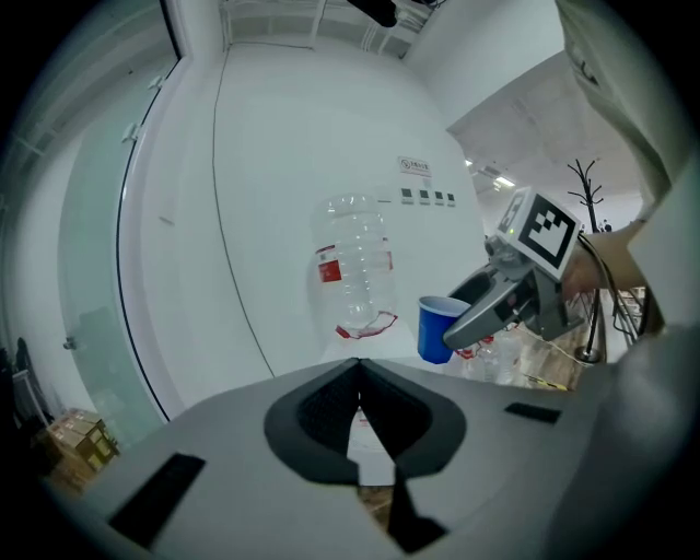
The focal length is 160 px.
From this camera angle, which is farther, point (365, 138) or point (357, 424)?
point (365, 138)

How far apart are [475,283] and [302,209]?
0.67m

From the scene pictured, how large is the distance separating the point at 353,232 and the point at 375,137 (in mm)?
765

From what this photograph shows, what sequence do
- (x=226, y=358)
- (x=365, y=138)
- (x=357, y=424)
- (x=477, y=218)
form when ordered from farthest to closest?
(x=477, y=218) > (x=365, y=138) > (x=226, y=358) > (x=357, y=424)

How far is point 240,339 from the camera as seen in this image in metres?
0.58

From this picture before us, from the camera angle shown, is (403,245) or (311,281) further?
(403,245)

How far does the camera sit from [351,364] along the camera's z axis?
0.10m

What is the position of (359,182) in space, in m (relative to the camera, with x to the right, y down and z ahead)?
(0.039, -0.480, 0.740)

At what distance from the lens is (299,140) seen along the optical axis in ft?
2.07

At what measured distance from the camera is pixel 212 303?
0.54 m

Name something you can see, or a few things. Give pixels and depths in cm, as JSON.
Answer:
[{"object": "cup", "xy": [440, 329], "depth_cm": 17.7}]

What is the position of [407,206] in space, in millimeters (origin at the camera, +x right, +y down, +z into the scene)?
(309, -406, 839)

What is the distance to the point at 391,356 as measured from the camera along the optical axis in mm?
423

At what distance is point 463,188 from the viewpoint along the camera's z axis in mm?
1024

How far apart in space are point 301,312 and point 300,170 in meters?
0.63

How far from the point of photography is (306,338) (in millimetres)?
671

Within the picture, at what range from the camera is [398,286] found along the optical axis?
826 mm

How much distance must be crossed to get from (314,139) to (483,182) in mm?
5060
